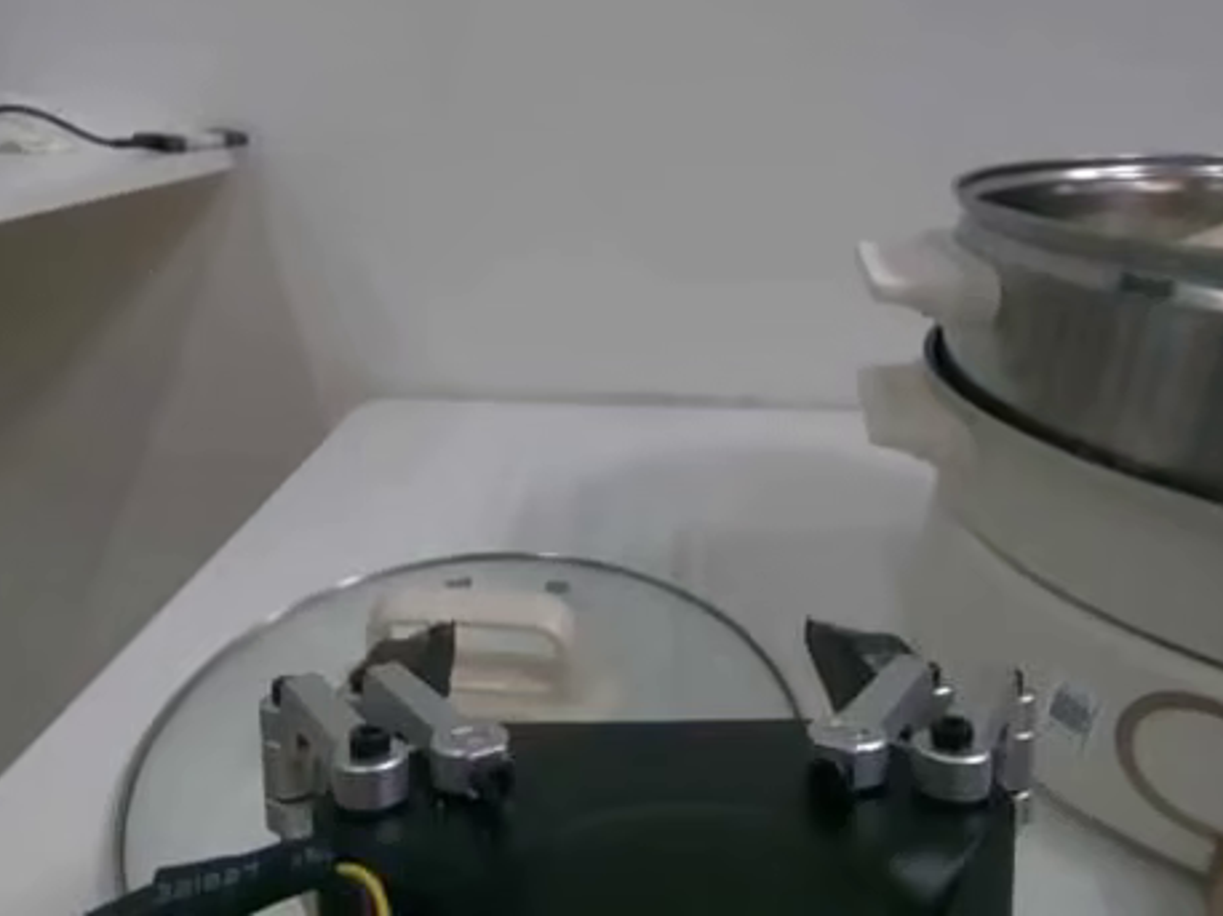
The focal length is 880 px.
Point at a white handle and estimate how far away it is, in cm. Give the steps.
Position in the image: (927, 276)
Edges: (868, 285), (993, 274)
Size in the image = √((993 − 868)² + (285 − 274)²) = 125 px
Real size ≈ 4.4 cm
Distance = focal length × real size / size in the image = 880 × 4.4 / 125 = 31.0 cm
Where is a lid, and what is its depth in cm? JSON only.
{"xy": [535, 666], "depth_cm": 35.6}
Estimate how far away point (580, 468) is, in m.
0.627
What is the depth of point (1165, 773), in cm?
29.1
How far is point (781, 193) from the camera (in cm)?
66.2
